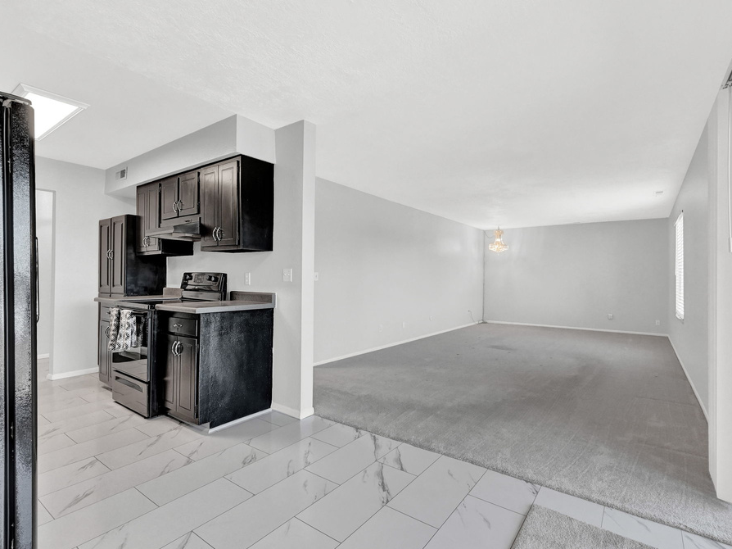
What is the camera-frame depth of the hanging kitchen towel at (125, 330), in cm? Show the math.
Opposite edges: (119, 308), (119, 352)
Physical size parallel to the image plane: about 36.6 cm
Apparent size = 352 - 308 = 44 px
Focal length: about 380 px
Distance from the camera = focal length * physical size / apparent size = 380 * 36.6 / 44 = 316.1 cm
